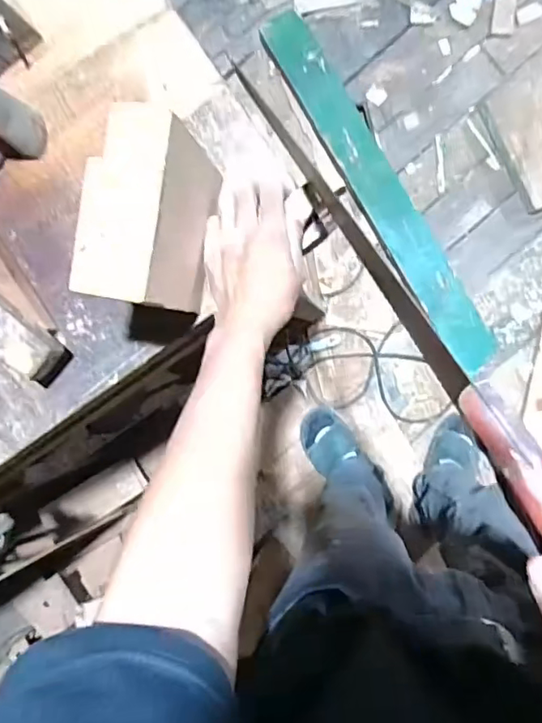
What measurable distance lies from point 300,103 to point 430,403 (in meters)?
0.819

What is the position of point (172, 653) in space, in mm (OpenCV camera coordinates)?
(-44, 129, 246)

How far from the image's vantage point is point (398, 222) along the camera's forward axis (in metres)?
1.356

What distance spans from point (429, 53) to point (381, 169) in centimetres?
33.6

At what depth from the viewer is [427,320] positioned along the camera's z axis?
136.7 cm

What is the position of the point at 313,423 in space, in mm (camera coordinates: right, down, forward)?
(104, 150, 1344)

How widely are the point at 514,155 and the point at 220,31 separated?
2.644 ft

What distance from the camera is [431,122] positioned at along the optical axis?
55.05 inches

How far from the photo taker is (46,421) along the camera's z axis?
1.884ft

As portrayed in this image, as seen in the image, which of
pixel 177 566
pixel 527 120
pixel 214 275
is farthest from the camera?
pixel 527 120

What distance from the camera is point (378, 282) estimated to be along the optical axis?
55.41 inches

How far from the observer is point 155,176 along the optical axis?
366 mm

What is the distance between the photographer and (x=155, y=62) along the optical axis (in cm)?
53.0

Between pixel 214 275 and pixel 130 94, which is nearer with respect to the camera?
pixel 214 275

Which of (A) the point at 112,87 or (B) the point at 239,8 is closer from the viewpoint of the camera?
(A) the point at 112,87

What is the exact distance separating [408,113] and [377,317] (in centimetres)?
52.2

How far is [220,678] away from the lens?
249 millimetres

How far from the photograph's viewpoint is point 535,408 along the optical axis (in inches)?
53.96

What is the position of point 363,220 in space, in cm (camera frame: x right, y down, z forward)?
(23.2, -35.5, 139.2)

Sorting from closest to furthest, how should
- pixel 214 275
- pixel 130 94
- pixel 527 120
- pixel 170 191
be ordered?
pixel 170 191 < pixel 214 275 < pixel 130 94 < pixel 527 120

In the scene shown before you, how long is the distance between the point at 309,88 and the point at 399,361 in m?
0.718

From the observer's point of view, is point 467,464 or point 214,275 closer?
point 214,275

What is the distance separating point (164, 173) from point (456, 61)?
4.354ft
